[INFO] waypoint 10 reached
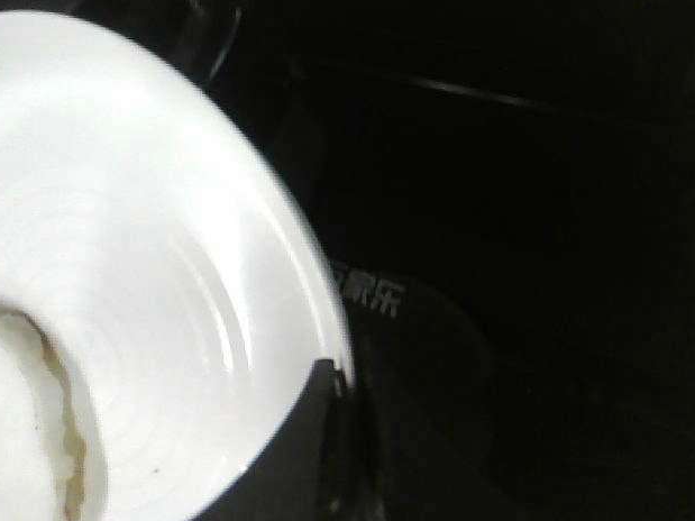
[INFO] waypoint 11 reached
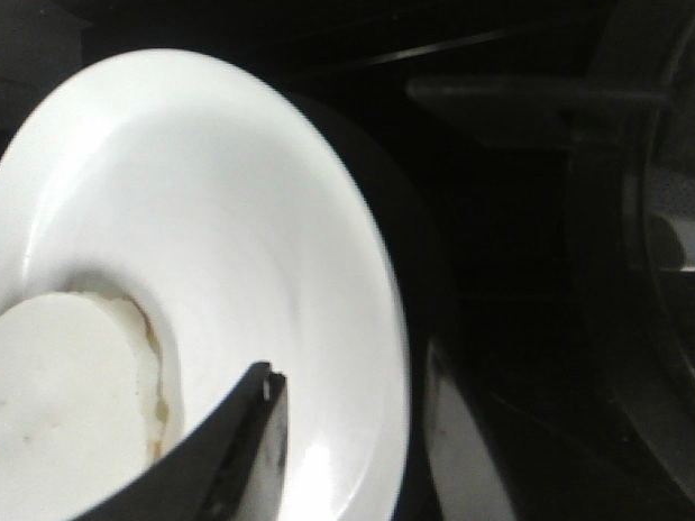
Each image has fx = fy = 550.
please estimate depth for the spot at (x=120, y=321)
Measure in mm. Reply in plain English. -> The camera is 192mm from the spot at (x=120, y=321).
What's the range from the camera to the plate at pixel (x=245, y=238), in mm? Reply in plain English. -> Its depth is about 178mm.
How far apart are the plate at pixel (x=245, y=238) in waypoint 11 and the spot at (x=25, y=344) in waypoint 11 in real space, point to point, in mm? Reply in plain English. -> I'd say 102mm.
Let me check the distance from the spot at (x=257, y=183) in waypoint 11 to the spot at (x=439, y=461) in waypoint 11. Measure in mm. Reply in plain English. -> Best guess: 102mm.
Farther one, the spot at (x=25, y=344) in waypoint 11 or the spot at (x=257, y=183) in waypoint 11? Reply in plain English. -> The spot at (x=25, y=344) in waypoint 11 is further.
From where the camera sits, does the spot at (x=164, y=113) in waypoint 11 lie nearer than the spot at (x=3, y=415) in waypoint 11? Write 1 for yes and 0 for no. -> 1
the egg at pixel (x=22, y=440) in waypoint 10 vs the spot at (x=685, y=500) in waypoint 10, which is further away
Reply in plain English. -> The spot at (x=685, y=500) in waypoint 10, by depth.
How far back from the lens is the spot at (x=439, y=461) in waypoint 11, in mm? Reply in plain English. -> Depth: 101mm.
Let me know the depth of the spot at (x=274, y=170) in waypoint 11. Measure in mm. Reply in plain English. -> About 163mm from the camera.
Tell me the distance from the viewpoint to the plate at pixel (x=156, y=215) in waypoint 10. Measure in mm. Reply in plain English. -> About 135mm.
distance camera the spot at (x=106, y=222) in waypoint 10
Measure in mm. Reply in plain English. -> Roughly 139mm.
